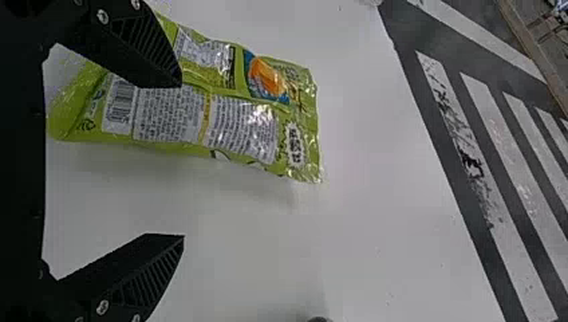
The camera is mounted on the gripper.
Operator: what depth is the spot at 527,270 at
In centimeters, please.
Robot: 201.4 cm
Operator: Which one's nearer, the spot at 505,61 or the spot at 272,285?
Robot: the spot at 272,285
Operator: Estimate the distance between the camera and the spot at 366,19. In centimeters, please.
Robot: 63.3 cm
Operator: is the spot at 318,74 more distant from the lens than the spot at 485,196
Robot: no
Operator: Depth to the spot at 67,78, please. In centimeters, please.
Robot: 25.9 cm
